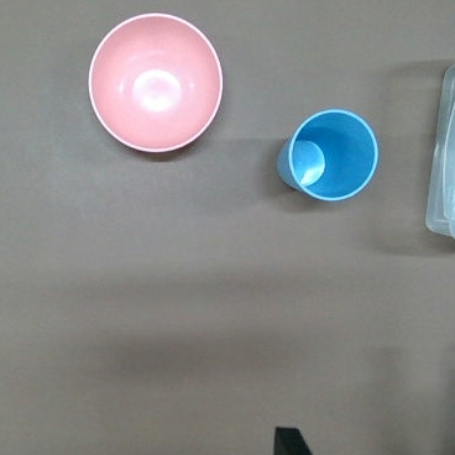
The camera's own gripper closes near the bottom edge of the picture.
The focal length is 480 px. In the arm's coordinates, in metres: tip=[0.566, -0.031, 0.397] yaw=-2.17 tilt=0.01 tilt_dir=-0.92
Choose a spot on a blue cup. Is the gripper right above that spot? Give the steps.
Blue cup: at (329, 158)
Going straight down, the gripper lands at: (155, 278)
Offset right in the image ≈ 0.196 m
Offset up in the image ≈ 0.133 m
Image right, in the arm's axes = (cos(yaw), sin(yaw)) = (cos(-2.17), sin(-2.17)) = (-0.564, -0.826)
Image up, in the arm's axes = (-sin(yaw), cos(yaw)) = (0.826, -0.564)
Move = offset right · image right + offset up · image up = 0.196 · (-0.564, -0.826) + 0.133 · (0.826, -0.564) = (-0.001, -0.237) m
Goal = tip + move = (0.566, -0.031) + (-0.001, -0.237) = (0.565, -0.268) m
Distance to move = √((-0.001)² + (-0.237)²) = 0.237 m
Lined up (within 0.02 m)? 0.237 ≥ 0.02, so no
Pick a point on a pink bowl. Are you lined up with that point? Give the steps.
Pink bowl: at (156, 80)
Going straight down, the gripper lands at: (155, 278)
Offset right in the image ≈ 0.006 m
Offset up in the image ≈ 0.218 m
Image right, in the arm's axes = (cos(yaw), sin(yaw)) = (cos(-2.17), sin(-2.17)) = (-0.564, -0.826)
Image up, in the arm's axes = (-sin(yaw), cos(yaw)) = (0.826, -0.564)
Move = offset right · image right + offset up · image up = 0.006 · (-0.564, -0.826) + 0.218 · (0.826, -0.564) = (0.177, -0.128) m
Goal = tip + move = (0.566, -0.031) + (0.177, -0.128) = (0.743, -0.159) m
Distance to move = √(0.177² + (-0.128)²) = 0.218 m
Lined up (within 0.02 m)? 0.218 ≥ 0.02, so no
